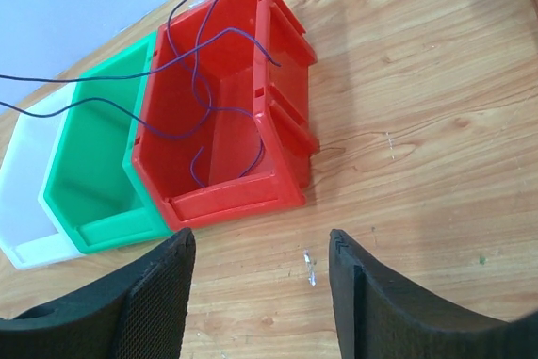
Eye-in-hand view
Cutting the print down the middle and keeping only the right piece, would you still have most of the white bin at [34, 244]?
No
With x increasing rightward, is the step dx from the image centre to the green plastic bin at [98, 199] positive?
No
